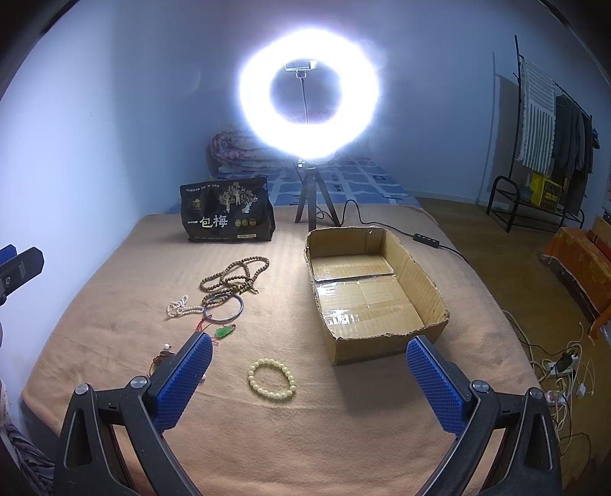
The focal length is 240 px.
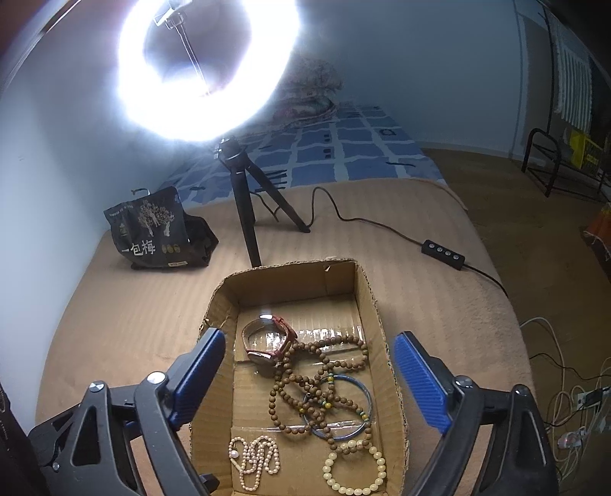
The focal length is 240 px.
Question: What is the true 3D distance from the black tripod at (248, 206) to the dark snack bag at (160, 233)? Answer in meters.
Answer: 0.186 meters.

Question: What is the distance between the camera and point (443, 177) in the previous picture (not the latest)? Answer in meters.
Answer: 1.699 meters.

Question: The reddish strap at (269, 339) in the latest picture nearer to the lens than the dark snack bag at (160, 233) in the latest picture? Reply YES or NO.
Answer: YES.

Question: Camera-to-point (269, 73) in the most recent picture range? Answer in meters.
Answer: 0.179 meters.

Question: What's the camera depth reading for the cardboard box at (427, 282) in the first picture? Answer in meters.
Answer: 0.334 meters.

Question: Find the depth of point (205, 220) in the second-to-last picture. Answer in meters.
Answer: 0.548 meters.

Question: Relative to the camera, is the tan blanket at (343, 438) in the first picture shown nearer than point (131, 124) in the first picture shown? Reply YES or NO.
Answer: YES.

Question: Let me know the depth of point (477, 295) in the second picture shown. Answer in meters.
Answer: 0.262 meters.

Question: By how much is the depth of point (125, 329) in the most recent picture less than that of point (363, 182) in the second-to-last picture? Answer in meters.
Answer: 0.699 meters.

